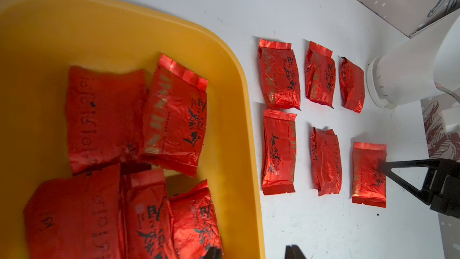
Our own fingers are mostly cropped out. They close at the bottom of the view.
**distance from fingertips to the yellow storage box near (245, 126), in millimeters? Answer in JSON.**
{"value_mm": 102}

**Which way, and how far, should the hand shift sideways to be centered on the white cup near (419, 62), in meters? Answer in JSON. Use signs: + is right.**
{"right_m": 0.295}

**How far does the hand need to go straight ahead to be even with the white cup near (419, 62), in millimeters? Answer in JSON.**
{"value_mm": 293}

